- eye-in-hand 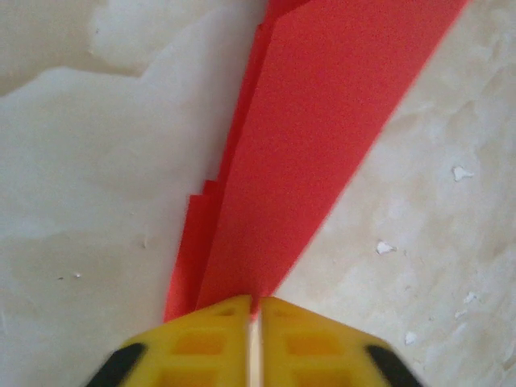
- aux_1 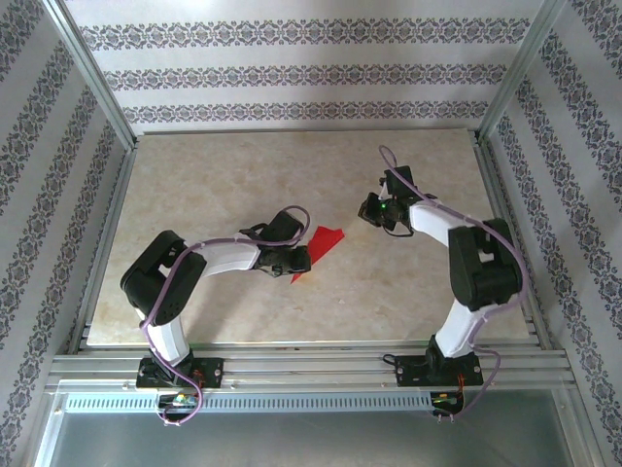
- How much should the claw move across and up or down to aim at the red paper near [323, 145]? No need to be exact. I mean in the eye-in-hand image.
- It needs 2 cm right and 5 cm up.
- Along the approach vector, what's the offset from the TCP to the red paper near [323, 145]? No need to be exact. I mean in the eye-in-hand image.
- The red paper near [323, 145] is 2 cm ahead.
